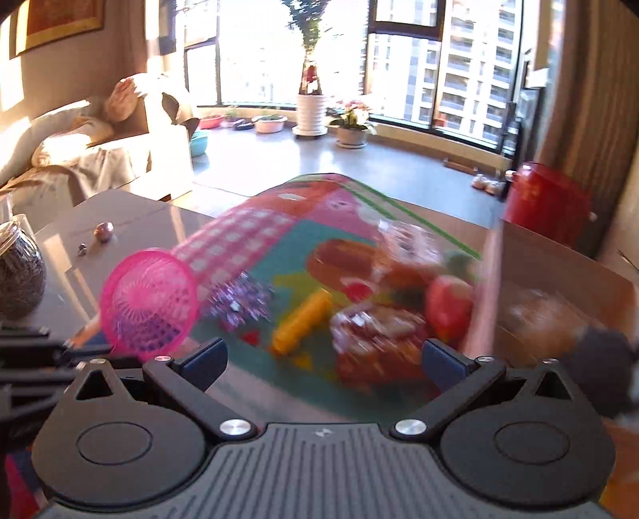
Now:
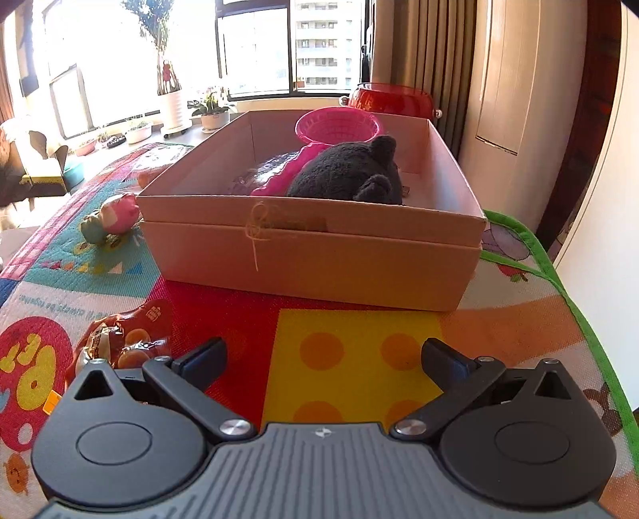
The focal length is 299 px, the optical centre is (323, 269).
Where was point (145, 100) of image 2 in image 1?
[282, 94]
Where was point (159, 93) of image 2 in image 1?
[300, 92]
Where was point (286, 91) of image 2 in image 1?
[426, 126]
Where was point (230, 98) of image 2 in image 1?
[370, 117]
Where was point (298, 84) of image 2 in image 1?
[439, 122]
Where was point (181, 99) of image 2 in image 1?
[322, 104]
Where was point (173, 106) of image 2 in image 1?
[312, 109]
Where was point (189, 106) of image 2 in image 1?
[327, 113]
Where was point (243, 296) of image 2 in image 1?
hidden
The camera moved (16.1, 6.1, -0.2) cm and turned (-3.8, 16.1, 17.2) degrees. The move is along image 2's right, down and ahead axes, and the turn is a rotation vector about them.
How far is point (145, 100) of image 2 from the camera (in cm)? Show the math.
Same point in image 1: (282, 94)
Lens distortion: too large to triangulate
Estimated depth ≈ 241.8 cm
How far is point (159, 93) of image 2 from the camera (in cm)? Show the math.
Same point in image 1: (300, 92)
Lens distortion: too large to triangulate
Estimated depth ≈ 201.5 cm
